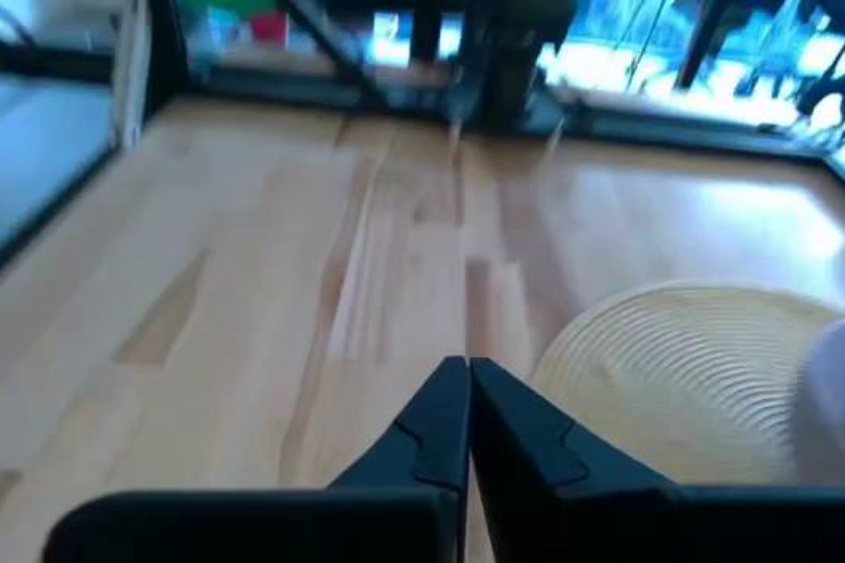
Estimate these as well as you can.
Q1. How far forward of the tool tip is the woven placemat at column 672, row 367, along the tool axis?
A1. approx. 20.8 cm

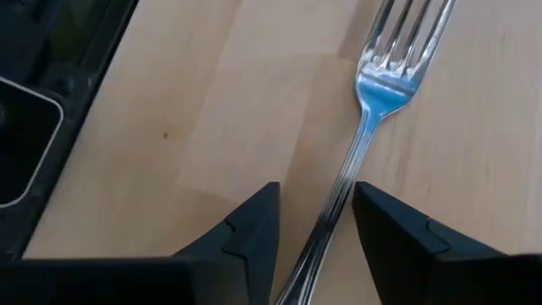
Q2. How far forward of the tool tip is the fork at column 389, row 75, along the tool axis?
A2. approx. 2.3 cm

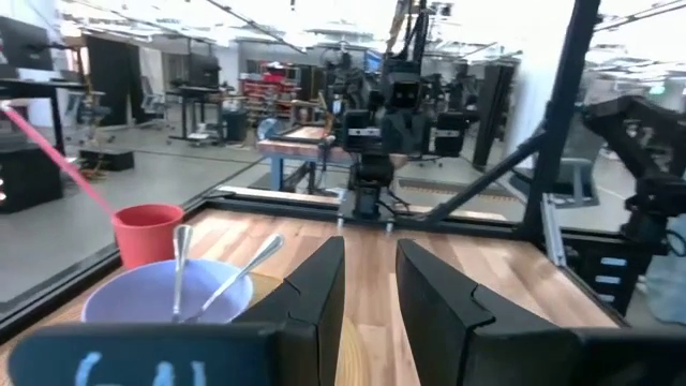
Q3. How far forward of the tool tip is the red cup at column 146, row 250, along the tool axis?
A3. approx. 27.4 cm

